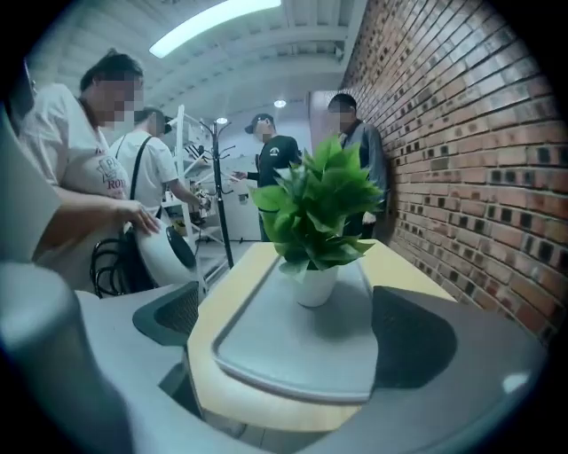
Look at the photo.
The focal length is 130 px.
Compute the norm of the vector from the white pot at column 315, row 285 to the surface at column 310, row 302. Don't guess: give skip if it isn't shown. ~5.7cm
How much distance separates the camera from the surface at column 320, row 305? ~27.1cm
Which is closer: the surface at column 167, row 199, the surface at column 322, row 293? The surface at column 322, row 293
